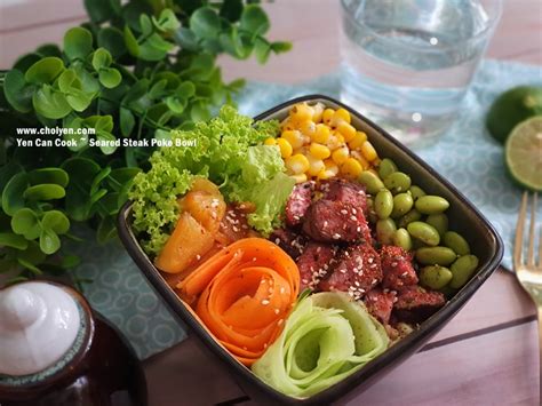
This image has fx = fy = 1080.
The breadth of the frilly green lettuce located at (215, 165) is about 0.073 m.
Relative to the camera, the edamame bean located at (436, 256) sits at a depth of 0.500 m.
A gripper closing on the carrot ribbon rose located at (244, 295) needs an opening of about 0.049 m.
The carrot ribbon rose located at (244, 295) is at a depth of 0.484 m.
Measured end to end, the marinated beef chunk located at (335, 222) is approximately 0.030 m.
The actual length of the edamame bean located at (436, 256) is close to 0.019 m.
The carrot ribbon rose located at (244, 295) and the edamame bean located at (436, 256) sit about 0.092 m from each other.
